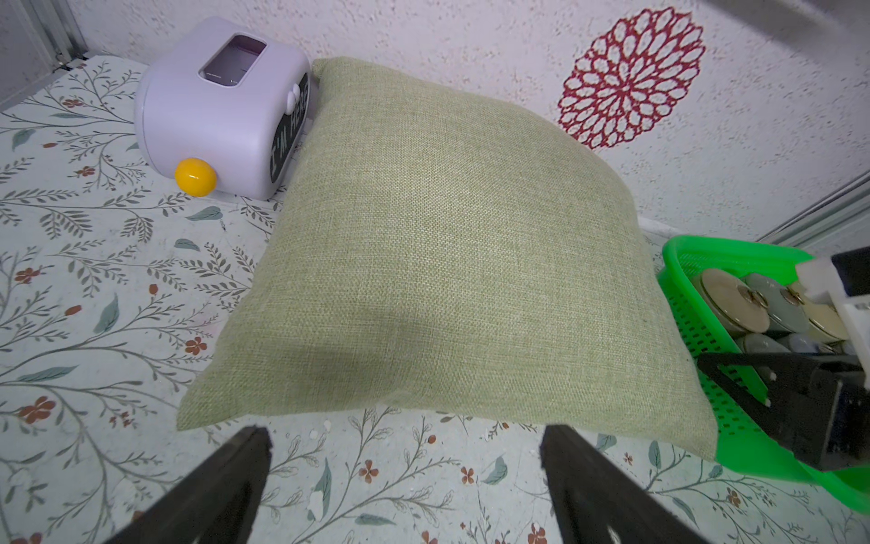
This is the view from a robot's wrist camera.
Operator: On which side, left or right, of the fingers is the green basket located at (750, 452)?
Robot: right
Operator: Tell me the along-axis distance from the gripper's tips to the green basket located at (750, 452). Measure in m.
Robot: 0.118 metres
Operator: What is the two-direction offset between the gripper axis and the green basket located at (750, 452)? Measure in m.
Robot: right: 0.313 metres, down: 0.181 metres
